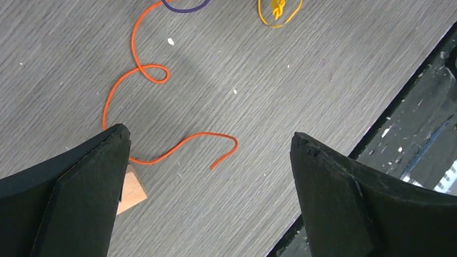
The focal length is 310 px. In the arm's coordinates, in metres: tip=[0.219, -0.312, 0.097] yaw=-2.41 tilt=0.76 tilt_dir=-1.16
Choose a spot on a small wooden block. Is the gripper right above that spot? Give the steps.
Small wooden block: at (133, 192)
Where the gripper would land: (176, 104)
Gap right in the image: about -0.033 m
Gap up in the image: about -0.058 m
Image right, in the arm's axes = (cos(yaw), sin(yaw)) = (cos(-2.41), sin(-2.41)) = (-0.744, -0.668)
Image up, in the arm's axes = (-sin(yaw), cos(yaw)) = (0.668, -0.744)
Move = gap right * image right + gap up * image up = -0.033 * (-0.744, -0.668) + (-0.058) * (0.668, -0.744) = (-0.014, 0.065) m
Target = tip + move = (0.219, -0.312) + (-0.014, 0.065) = (0.205, -0.247) m
Distance to move = sqrt((-0.014)^2 + 0.065^2) = 0.066 m
Lined up (within 0.02 m)? 0.066 >= 0.02, so no
